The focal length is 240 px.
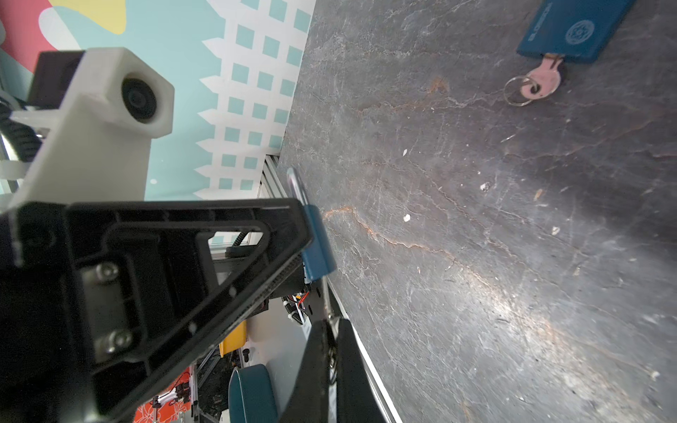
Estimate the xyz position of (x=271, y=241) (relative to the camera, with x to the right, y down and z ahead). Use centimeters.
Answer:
(-2.3, 1.4, 8.9)

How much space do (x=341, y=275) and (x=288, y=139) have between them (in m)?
0.28

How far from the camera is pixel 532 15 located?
15.0cm

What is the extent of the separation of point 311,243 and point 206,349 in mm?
49

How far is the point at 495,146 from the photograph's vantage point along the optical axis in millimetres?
166

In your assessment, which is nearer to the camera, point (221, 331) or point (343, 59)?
point (221, 331)

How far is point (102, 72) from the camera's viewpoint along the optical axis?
10.5 centimetres

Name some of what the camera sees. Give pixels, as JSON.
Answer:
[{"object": "silver key", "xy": [325, 296]}]

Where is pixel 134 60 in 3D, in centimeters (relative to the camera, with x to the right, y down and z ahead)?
(-9.7, -6.5, 11.6)

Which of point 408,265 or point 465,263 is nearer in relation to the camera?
point 465,263

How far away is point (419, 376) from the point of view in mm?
214

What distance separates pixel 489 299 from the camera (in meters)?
0.17

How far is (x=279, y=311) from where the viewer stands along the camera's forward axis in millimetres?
491

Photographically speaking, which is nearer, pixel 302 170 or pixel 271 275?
pixel 271 275

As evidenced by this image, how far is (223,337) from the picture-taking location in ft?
0.29

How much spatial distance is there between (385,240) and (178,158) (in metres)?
0.48

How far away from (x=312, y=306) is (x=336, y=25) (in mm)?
389

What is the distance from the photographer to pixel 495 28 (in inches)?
6.59
